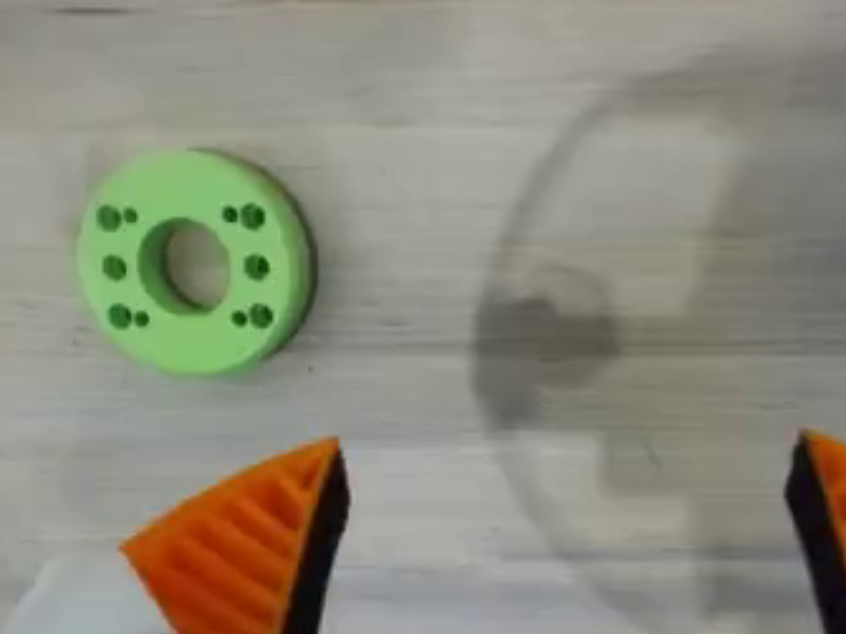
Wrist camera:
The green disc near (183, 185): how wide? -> 9.0 centimeters
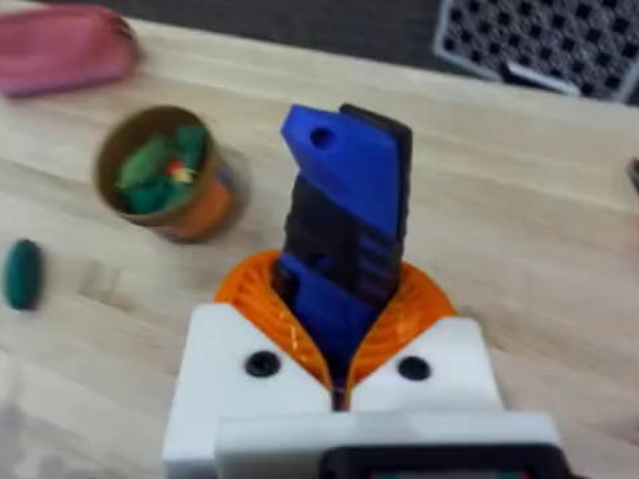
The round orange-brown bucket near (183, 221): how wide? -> 15.3 centimeters
